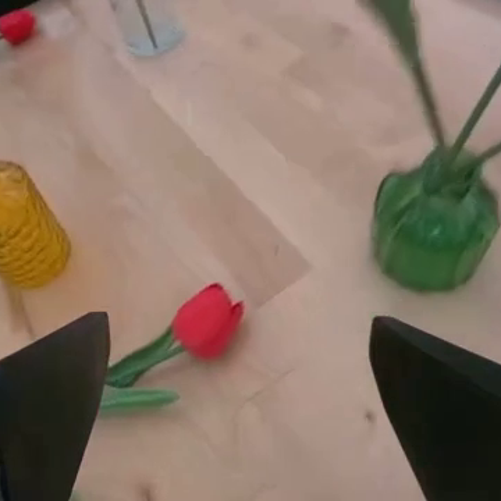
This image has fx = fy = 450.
Operator: Which half of the photo, left or right, would you crop off to keep the green vase?
Robot: left
Operator: Rotate the picture 90 degrees clockwise: which edge, top or bottom, is the green vase now closer to?
Robot: bottom
